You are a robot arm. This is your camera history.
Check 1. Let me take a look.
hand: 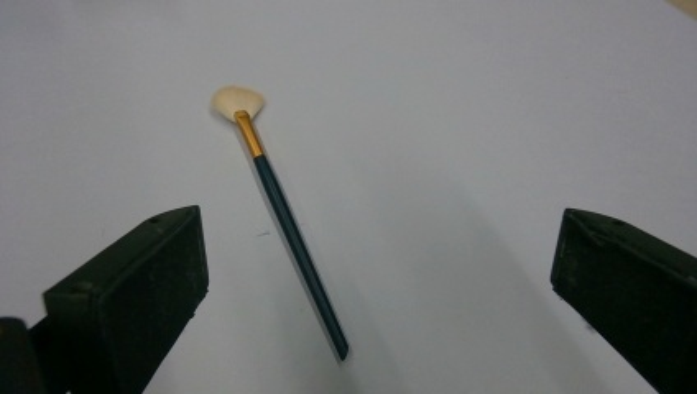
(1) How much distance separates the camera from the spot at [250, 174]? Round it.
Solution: 0.19 m.
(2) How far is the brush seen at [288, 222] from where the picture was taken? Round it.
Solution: 0.17 m.
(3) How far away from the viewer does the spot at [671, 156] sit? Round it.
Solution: 0.22 m.
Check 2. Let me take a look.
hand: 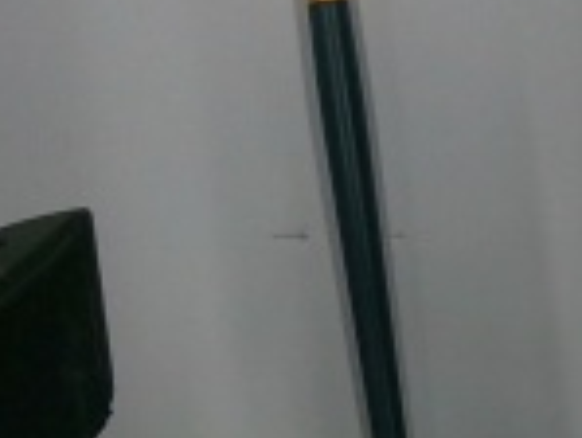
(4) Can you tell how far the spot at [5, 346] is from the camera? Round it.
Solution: 0.08 m.
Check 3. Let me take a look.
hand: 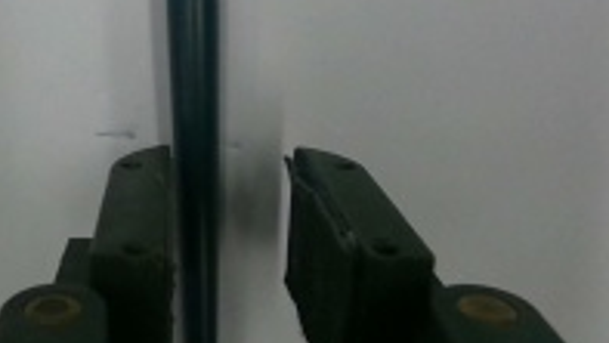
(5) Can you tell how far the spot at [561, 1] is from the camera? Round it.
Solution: 0.11 m.
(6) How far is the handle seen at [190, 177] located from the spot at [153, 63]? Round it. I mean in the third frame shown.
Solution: 0.02 m.
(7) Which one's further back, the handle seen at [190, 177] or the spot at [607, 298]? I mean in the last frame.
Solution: The spot at [607, 298].
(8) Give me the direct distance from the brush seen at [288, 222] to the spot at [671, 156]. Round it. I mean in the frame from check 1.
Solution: 0.23 m.
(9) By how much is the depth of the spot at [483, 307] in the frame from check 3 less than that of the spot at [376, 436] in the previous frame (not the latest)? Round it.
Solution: 0.08 m.
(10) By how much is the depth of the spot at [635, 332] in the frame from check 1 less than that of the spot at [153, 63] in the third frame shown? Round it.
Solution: 0.04 m.
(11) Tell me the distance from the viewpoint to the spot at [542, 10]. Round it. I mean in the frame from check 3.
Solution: 0.11 m.
